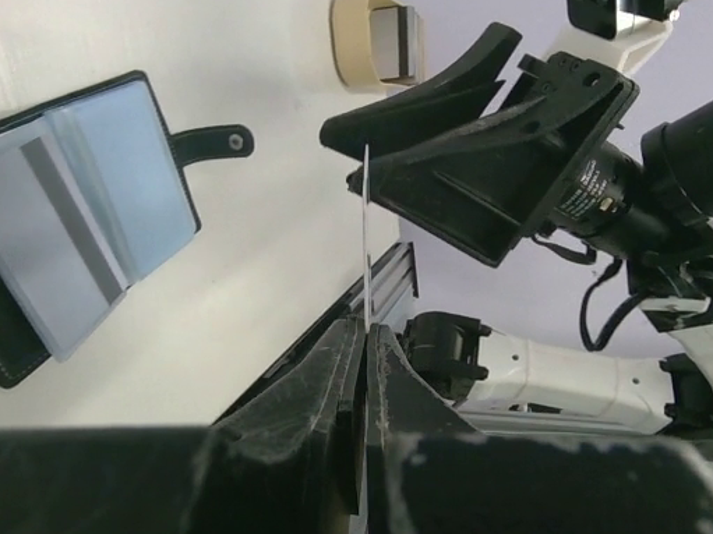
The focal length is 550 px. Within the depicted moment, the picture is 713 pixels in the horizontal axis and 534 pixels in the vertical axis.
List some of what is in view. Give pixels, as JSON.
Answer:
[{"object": "credit card", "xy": [366, 230]}]

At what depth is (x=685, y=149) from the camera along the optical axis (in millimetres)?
268

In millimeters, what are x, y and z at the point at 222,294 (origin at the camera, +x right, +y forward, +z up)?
(-96, 399, -20)

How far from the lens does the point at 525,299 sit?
841 millimetres

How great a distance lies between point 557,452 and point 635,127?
2.520ft

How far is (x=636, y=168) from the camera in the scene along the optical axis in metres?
0.296

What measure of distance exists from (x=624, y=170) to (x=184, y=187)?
0.263m

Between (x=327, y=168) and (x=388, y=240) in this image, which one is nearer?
(x=327, y=168)

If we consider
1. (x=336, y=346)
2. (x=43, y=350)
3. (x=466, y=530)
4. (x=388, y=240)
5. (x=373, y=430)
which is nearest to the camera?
(x=466, y=530)

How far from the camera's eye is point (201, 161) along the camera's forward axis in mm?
360

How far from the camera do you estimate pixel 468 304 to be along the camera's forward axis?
0.872 m

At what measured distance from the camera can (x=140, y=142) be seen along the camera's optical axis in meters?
0.311

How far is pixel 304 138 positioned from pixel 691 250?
1.123ft

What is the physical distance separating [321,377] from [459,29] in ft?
2.411

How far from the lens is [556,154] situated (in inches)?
9.44

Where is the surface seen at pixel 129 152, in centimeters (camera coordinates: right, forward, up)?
(-12.4, 30.4, 6.3)

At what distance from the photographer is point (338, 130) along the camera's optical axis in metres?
0.280

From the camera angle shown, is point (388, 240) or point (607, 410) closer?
point (607, 410)
